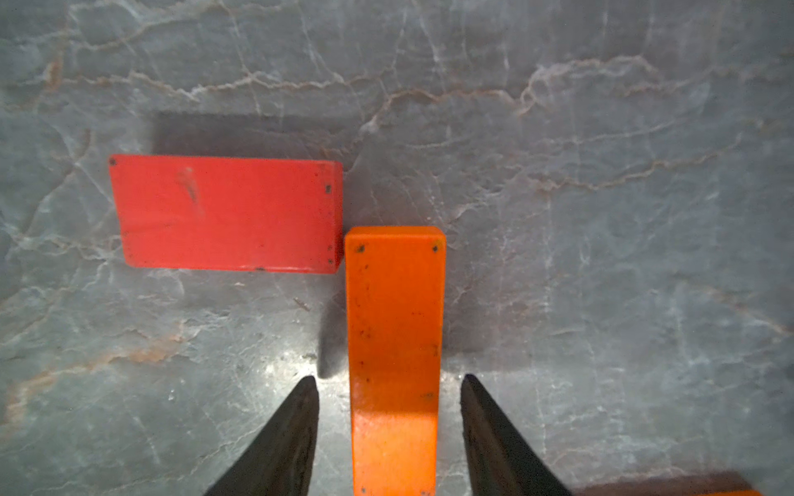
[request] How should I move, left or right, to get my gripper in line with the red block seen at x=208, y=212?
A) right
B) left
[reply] B
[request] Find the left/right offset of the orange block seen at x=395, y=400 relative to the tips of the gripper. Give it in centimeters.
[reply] Right: 0.1 cm.
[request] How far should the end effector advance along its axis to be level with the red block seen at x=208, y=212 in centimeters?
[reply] 1.0 cm.
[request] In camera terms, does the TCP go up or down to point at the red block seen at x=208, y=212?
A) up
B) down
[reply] A
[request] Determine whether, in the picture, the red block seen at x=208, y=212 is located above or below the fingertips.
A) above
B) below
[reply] A
